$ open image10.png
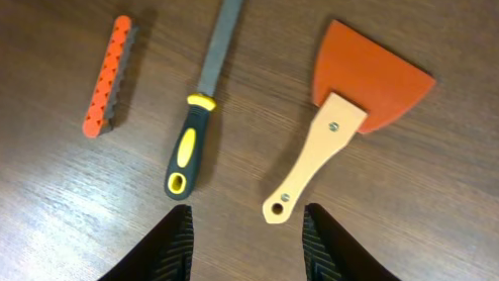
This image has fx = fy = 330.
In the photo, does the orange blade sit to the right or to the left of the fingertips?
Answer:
right
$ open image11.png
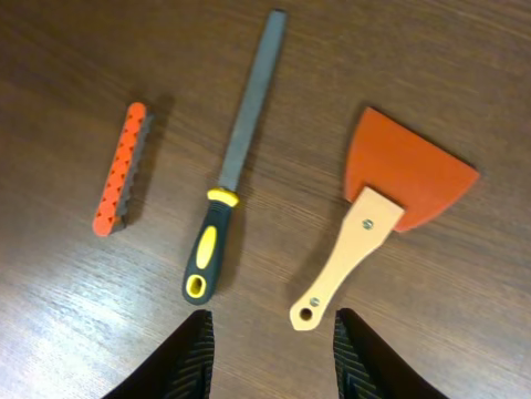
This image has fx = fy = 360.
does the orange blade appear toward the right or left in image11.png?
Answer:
right
